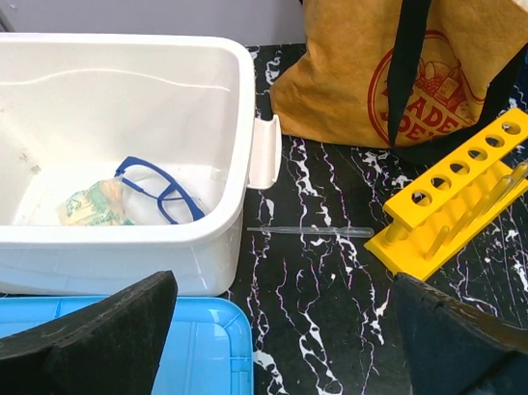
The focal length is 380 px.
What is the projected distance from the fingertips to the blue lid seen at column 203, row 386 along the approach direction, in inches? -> 1.6 inches
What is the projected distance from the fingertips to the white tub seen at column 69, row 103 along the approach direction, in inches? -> 11.8 inches
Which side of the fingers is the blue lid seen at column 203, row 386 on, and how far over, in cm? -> 8.0 centimetres left
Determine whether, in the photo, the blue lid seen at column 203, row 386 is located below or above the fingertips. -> below
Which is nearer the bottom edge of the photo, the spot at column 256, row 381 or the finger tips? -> the spot at column 256, row 381
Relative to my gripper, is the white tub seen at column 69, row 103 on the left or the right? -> left
